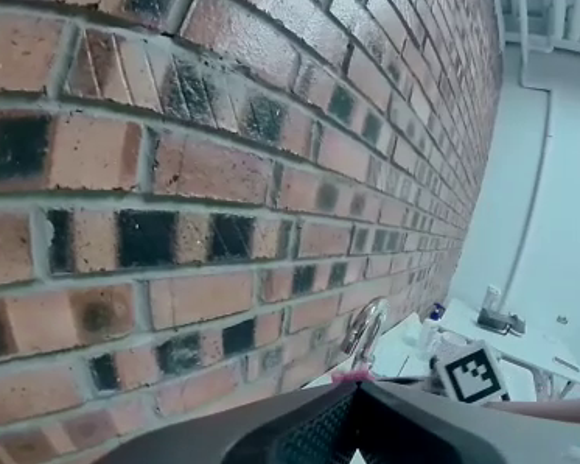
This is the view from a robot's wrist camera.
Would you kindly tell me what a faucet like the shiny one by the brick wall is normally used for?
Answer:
It is normally used to turn a flow of water on and off.
What's the 3D distance the faucet located at 361,332 to the spot at pixel 274,237?
Answer:
17.3 centimetres
how far away is the faucet located at 361,332 from the camera in this shot
Answer:
29.0 centimetres
The spot at pixel 529,204 — depth?
Answer:
98.7 centimetres
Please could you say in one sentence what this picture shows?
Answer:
The picture shows a close, tilted view along a brick wall, with white surfaces, small items and part of a gripper toward the bottom and right.
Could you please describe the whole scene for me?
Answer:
A glossy brick wall with reddish and dark patches fills much of the view, with a pale wall beyond it on the right. White surfaces holding a few small items and a shiny curved metal fixture are at the lower right. Dark gripper parts and a square black-and-white marker are visible near the bottom.
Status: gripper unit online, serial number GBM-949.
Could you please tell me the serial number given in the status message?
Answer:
The serial number is GBM-949.
What's the camera depth reading for the spot at pixel 317,368?
Answer:
41.0 centimetres
